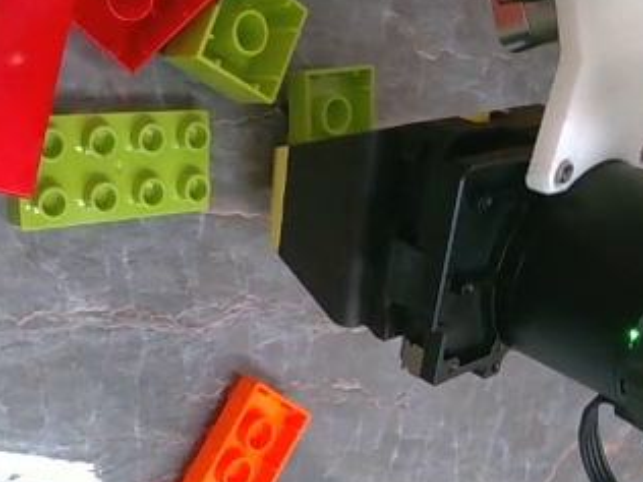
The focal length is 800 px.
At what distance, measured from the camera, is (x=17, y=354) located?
0.227m

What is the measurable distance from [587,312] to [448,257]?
35 millimetres

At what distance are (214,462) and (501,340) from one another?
0.109m

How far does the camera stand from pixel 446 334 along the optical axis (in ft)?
0.682

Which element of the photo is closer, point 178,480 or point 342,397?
point 178,480

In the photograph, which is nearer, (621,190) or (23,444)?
(621,190)

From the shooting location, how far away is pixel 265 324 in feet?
0.960

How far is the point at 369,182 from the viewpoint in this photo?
0.219 meters

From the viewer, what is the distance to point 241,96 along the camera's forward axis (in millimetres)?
248

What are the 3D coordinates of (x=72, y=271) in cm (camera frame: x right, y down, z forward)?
(-7.6, 0.9, 23.6)

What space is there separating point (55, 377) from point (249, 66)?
11.2cm

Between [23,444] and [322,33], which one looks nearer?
[23,444]

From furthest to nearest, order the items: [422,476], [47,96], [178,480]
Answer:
[422,476] → [178,480] → [47,96]

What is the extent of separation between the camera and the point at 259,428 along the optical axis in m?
0.286

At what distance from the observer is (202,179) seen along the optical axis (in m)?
0.247

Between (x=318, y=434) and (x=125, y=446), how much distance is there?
0.090 m

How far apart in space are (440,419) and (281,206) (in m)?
0.170

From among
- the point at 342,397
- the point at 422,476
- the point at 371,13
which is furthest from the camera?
the point at 422,476

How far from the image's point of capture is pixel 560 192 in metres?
0.208

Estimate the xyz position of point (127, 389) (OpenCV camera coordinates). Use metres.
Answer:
(-0.064, 0.049, 0.256)

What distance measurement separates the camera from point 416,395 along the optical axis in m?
0.360

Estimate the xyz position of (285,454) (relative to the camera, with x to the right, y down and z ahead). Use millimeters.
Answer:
(-13, 79, 293)

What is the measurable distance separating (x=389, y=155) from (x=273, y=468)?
0.132 metres
